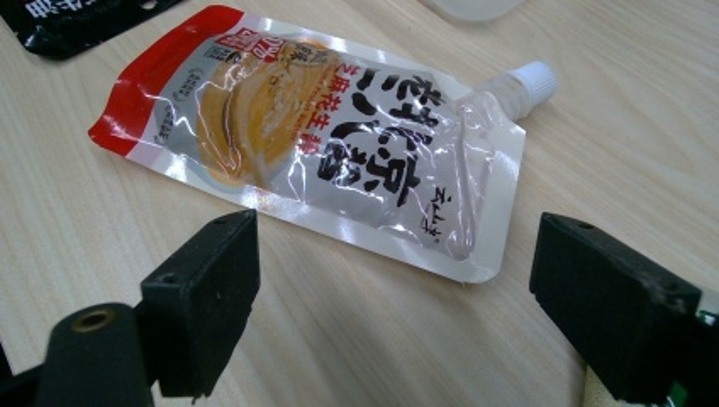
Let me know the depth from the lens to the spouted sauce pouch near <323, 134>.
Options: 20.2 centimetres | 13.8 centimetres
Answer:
13.8 centimetres
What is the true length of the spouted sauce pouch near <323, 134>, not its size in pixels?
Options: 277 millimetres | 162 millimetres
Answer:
162 millimetres
